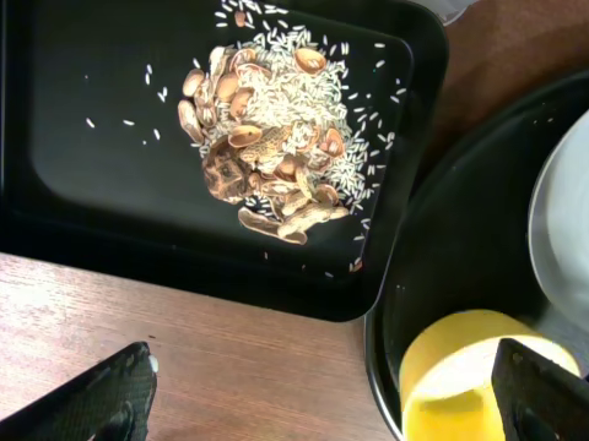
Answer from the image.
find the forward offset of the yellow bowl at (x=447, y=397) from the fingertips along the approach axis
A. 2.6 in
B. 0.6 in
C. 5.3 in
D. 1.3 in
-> C. 5.3 in
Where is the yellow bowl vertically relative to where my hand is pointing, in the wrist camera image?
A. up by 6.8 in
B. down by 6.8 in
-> B. down by 6.8 in
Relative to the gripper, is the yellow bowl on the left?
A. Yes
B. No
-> B. No
